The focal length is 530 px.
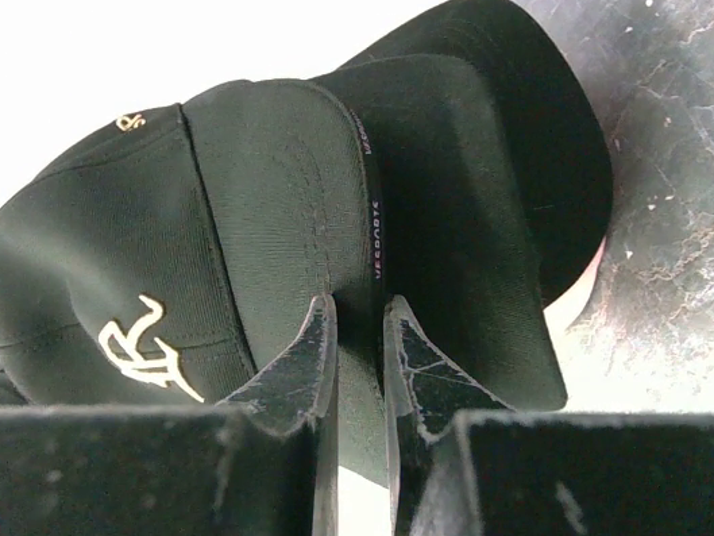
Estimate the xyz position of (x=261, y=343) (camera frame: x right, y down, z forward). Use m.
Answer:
(-0.032, 0.025, 0.180)

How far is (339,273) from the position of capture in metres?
0.15

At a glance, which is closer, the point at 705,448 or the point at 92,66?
the point at 705,448

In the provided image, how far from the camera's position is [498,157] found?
165 mm

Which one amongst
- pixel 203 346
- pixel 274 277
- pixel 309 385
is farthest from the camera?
pixel 203 346

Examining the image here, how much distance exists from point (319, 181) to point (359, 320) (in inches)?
2.04

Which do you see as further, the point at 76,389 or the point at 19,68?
the point at 19,68

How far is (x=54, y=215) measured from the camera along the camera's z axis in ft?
0.69

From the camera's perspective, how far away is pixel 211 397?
0.20 m

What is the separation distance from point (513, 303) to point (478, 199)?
0.04m

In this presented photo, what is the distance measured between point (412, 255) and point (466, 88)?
0.06m

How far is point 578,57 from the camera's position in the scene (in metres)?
0.24

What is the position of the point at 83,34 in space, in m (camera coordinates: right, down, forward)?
(-0.293, -0.250, 0.562)

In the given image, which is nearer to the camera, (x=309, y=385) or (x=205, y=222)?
(x=309, y=385)

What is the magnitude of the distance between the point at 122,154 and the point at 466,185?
5.29 inches

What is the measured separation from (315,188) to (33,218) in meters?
0.13

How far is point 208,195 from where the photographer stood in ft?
0.63

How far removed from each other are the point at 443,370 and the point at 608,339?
7.59 inches

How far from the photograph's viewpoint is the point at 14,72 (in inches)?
23.61

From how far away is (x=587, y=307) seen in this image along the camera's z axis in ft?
0.87

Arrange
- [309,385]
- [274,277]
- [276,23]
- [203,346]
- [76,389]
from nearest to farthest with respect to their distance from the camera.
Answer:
[309,385]
[274,277]
[203,346]
[76,389]
[276,23]

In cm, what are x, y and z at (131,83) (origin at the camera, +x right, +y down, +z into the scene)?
(-27.9, -22.9, 65.1)

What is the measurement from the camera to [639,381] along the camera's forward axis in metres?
0.23
